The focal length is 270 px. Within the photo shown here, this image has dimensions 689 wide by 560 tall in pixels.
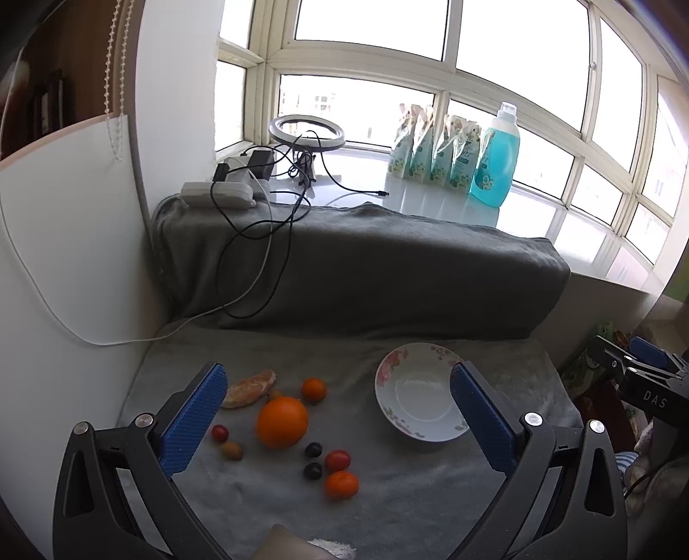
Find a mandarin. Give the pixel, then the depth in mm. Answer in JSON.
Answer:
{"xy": [342, 484], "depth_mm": 251}

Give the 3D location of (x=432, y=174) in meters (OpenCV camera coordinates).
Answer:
(0.271, -0.329, 0.694)

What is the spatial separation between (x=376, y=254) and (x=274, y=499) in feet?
1.23

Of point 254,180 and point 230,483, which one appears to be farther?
point 254,180

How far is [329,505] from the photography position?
247 millimetres

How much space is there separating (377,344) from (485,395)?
0.39 meters

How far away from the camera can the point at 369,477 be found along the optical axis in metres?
0.28

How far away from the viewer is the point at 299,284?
1.406 ft

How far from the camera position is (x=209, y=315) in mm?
474

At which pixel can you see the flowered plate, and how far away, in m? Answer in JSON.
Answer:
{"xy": [387, 374], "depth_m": 0.396}

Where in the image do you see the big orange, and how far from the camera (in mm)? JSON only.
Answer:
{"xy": [282, 422], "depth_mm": 290}

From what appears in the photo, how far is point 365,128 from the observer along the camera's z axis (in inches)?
38.01

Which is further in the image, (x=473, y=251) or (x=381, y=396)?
(x=473, y=251)

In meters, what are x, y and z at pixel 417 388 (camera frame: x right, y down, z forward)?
(0.126, 0.165, 0.398)

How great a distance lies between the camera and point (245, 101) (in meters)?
0.78

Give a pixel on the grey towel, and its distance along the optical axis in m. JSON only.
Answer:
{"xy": [409, 508], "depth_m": 0.245}

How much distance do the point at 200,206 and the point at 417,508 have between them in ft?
1.83

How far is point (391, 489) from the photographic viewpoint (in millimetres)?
268

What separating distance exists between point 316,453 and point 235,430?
0.12 meters

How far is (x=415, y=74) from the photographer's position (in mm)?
746

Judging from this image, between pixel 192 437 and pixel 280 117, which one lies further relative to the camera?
pixel 280 117
